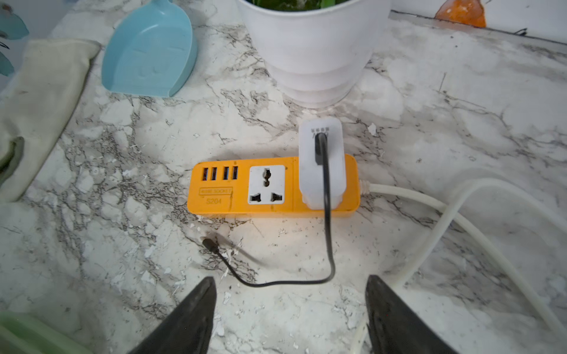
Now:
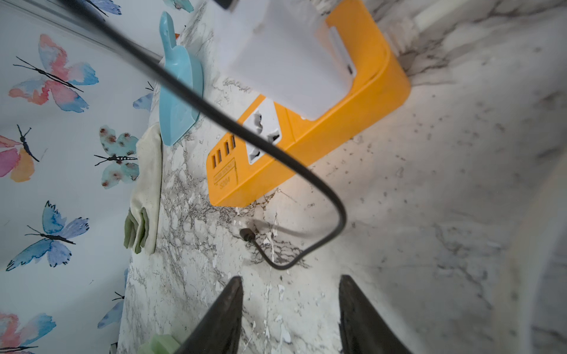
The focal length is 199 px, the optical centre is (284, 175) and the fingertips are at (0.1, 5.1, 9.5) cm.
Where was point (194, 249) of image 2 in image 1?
[116, 228]
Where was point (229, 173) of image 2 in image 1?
[222, 197]
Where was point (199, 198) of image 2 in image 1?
[145, 179]
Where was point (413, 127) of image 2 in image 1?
[348, 232]
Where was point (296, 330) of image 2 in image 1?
[232, 327]
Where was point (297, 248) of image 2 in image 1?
[253, 270]
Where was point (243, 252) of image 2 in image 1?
[194, 255]
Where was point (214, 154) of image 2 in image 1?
[207, 168]
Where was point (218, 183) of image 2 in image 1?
[205, 197]
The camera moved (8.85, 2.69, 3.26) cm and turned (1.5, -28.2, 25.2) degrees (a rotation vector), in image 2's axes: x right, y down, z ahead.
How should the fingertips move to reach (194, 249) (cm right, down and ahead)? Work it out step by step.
Same point in image 1: (116, 228)
Lens distortion: small
Corrected for the turn = (116, 228) rotated by (-1.5, 28.2, -25.2) degrees = (268, 258)
Shift in x = 268 − 194 = 74 px
Pixels from centre = 268 − 284 = -16 px
Depth = (focal length × move right − pixels from centre × move ahead) / shift = (199 × 8.85 − (-16) × 3.26) / 74 = (1761.15 − (-52.16)) / 74 = 1813.31 / 74 = 24.5 cm
Right of the camera ≈ -11.2 cm
Down from the camera ≈ 8.5 cm
Offset = (right, down, depth) − fingertips = (-11.2, 8.5, 24.5) − (0.1, 5.1, 9.5) = (-11.3, 3.4, 15.0) cm
Between the fingers? no
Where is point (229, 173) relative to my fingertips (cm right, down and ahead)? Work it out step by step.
Same point in image 1: (222, 197)
Lens distortion: small
Corrected for the turn = (222, 197) rotated by (-1.5, 28.2, -25.2) degrees = (335, 204)
Shift in x = 335 − 229 = 106 px
Pixels from centre = 335 − 284 = 51 px
Depth = (focal length × move right − pixels from centre × move ahead) / shift = (199 × 8.85 − 51 × 3.26) / 106 = (1761.15 − 166.26) / 106 = 1594.89 / 106 = 15.0 cm
Right of the camera = (x − centre x) × depth / focal length = (229 − 284) × 15.0 / 199 = -4.1 cm
Down from the camera = (y − centre y) × depth / focal length = (173 − 175) × 15.0 / 199 = -0.2 cm
Offset = (right, down, depth) − fingertips = (-4.1, -0.2, 15.0) − (0.1, 5.1, 9.5) = (-4.2, -5.3, 5.5) cm
Between the fingers? no
